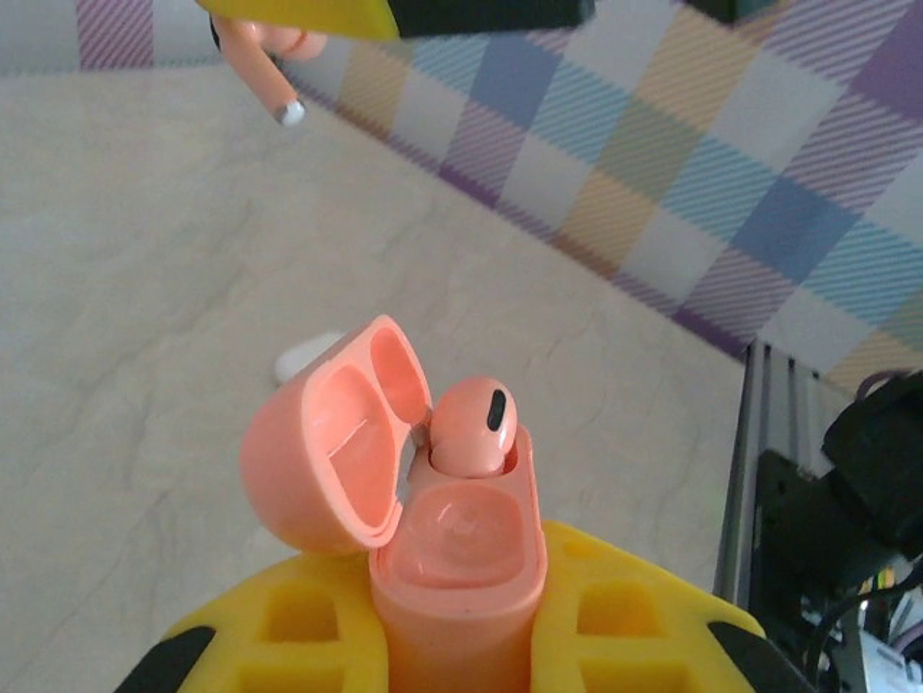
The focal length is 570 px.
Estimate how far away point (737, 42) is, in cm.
54.6
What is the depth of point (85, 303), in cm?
34.5
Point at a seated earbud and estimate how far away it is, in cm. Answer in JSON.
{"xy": [475, 428], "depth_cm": 8.9}
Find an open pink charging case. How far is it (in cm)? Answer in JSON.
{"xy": [460, 542], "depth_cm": 6.9}
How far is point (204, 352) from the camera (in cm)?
35.0
